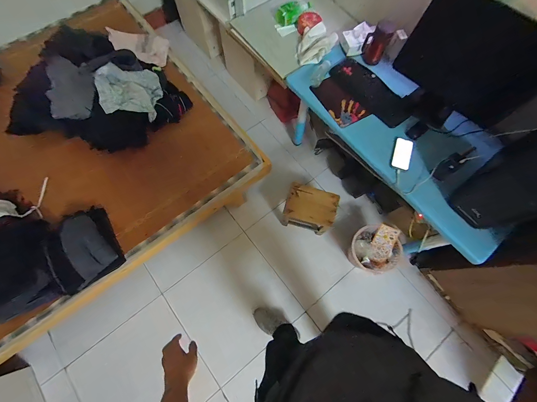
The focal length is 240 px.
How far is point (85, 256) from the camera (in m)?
1.042
